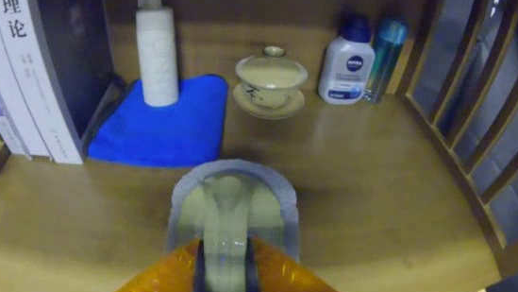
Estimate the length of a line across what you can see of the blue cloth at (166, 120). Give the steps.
True size: about 13.0 cm
Edge pixels: (106, 120), (223, 120)
Apparent size = 223 - 106 = 117 px
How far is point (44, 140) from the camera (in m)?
0.270
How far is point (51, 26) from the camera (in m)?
0.216
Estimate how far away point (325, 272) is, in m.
0.204
